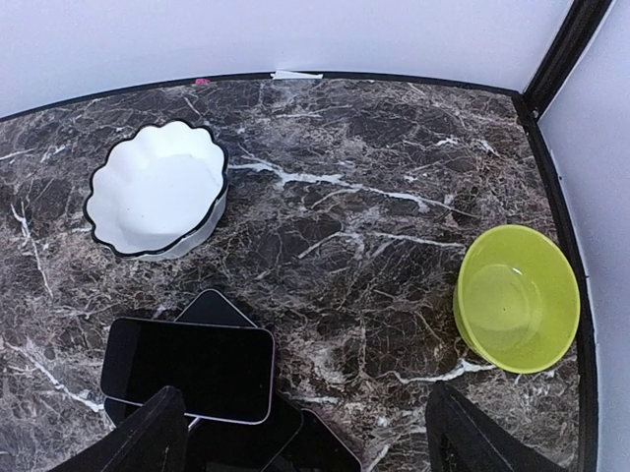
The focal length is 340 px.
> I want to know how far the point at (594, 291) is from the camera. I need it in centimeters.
29.1cm
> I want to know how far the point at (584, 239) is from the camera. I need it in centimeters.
31.5cm
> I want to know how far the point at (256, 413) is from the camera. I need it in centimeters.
20.8cm
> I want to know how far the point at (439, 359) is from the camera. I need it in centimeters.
24.3cm
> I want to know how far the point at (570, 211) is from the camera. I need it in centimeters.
34.1cm
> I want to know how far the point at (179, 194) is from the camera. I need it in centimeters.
29.8cm
